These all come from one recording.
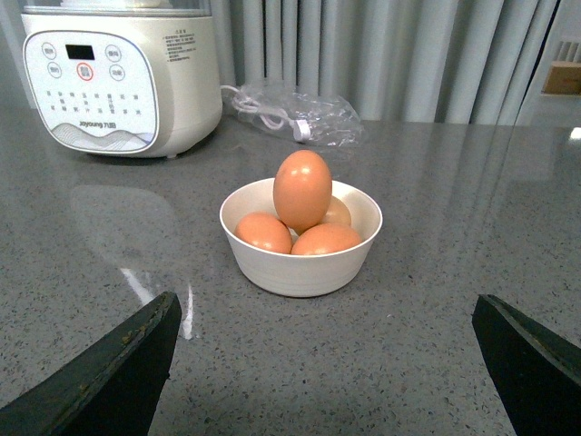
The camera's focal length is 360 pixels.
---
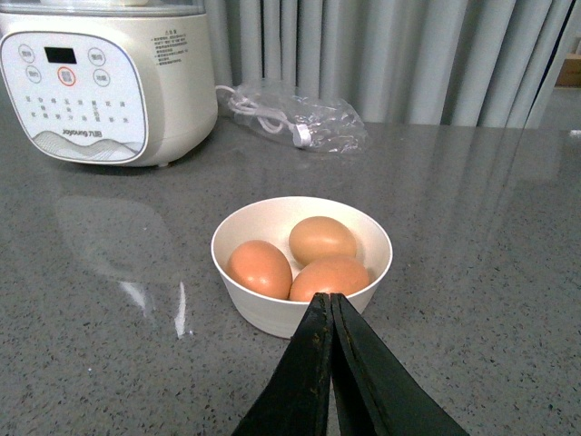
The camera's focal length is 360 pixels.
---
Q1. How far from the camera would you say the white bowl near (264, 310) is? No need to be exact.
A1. 21 centimeters

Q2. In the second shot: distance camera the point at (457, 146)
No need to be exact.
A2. 56 centimeters

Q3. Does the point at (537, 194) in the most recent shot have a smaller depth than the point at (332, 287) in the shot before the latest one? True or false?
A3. false

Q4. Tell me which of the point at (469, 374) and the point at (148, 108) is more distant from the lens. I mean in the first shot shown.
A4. the point at (148, 108)

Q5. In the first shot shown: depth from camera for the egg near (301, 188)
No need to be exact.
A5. 25 centimeters

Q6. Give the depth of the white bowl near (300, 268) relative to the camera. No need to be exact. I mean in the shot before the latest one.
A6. 23 centimeters

